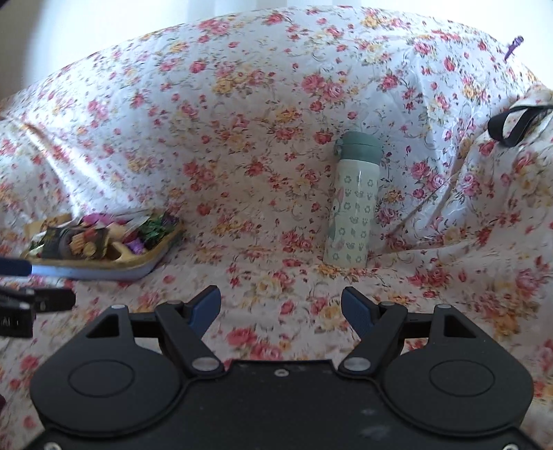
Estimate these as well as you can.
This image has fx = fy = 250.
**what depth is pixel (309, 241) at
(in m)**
0.430 m.

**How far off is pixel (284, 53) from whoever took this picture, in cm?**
That's 29.5 cm.

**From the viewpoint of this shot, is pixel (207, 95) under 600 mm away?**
Yes

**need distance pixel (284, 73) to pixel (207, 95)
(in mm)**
Looks like 110 mm.

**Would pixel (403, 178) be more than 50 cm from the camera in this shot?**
No

